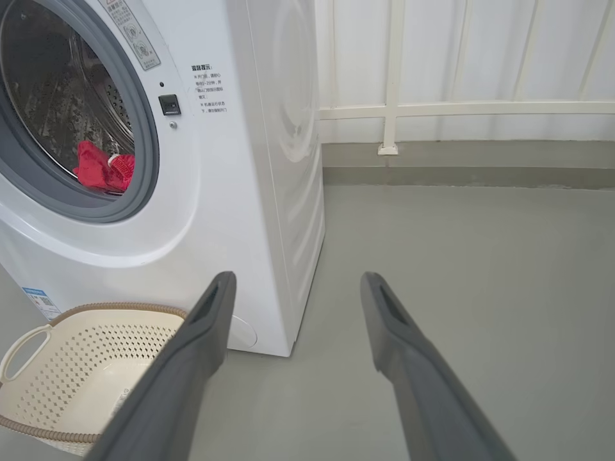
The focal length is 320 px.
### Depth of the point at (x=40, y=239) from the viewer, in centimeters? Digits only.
50.1

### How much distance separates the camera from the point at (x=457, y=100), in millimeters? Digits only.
1043

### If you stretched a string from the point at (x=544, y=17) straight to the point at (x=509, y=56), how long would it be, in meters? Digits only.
0.119

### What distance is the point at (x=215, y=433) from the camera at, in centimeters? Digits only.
46.6

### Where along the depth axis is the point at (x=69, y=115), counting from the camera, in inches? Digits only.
22.8

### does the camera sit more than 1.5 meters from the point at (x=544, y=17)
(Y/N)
N.

